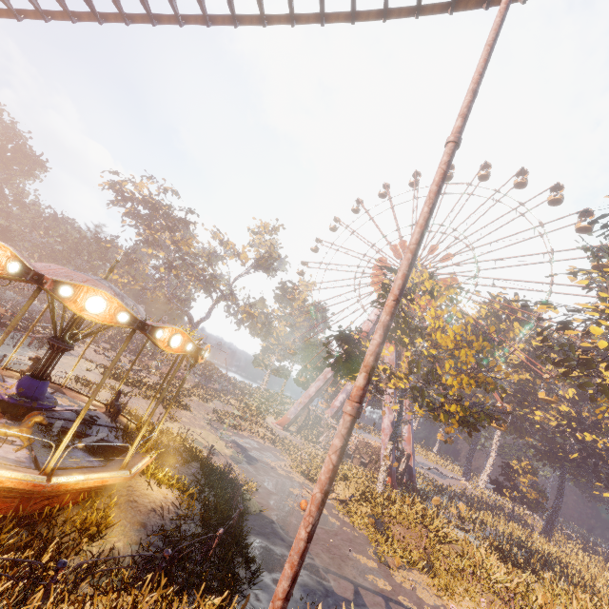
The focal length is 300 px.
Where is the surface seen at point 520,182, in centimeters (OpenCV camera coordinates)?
(3039, -1717, 4275)

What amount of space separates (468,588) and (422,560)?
122 inches

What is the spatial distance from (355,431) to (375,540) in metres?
52.8

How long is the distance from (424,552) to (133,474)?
17.0 meters

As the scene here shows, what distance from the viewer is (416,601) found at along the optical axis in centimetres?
1226

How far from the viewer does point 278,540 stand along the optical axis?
476 inches

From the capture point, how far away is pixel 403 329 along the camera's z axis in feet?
67.3

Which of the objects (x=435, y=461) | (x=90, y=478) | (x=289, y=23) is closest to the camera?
(x=90, y=478)

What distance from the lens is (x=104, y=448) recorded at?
433 inches

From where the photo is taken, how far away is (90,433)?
30.9ft

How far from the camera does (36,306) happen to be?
4431 centimetres

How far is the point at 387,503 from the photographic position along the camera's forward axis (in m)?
20.8

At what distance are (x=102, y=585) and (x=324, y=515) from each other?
14017 millimetres

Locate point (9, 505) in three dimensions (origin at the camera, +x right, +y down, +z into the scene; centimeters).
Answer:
(-586, 400, 605)

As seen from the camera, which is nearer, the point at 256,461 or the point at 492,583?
the point at 492,583

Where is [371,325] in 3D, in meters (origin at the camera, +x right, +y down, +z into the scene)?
(9.17, 2.93, 41.62)

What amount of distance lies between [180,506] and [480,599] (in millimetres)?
13970

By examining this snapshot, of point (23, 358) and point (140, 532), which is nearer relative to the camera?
point (140, 532)

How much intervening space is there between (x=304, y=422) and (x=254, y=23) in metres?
40.5

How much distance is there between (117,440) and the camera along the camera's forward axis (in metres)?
9.81

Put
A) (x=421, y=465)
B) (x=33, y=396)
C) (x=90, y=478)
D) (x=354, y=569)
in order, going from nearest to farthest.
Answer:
(x=90, y=478) < (x=33, y=396) < (x=354, y=569) < (x=421, y=465)

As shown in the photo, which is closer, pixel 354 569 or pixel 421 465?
pixel 354 569

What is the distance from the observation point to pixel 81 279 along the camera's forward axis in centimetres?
831
